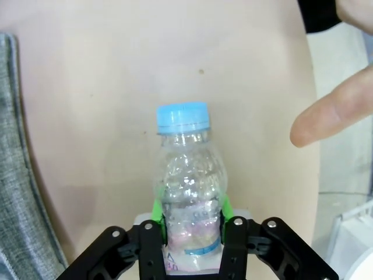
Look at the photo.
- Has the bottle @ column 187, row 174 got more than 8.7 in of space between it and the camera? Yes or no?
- No.
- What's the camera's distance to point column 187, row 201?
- About 10.7 cm.
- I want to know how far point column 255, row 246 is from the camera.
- About 9.9 cm.
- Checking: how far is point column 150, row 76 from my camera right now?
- About 15.0 cm.
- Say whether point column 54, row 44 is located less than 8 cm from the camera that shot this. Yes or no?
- No.
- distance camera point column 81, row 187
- About 16.6 cm.
